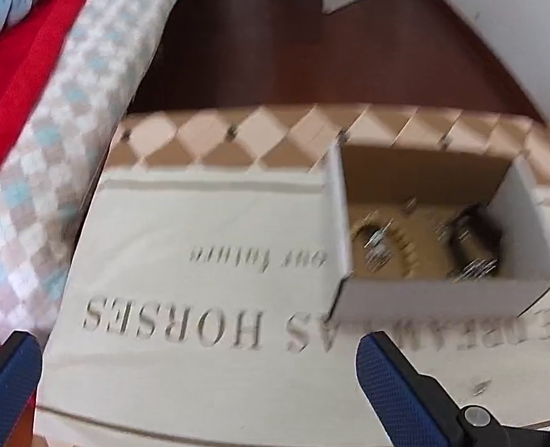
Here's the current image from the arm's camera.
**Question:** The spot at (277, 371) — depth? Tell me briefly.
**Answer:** That's 26.3 cm.

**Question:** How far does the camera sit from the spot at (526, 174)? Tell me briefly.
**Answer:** Close to 28.6 cm.

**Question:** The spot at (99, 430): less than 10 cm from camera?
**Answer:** no

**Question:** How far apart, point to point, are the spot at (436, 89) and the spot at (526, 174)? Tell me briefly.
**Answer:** approx 111.4 cm

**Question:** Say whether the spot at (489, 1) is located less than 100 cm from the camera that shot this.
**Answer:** no

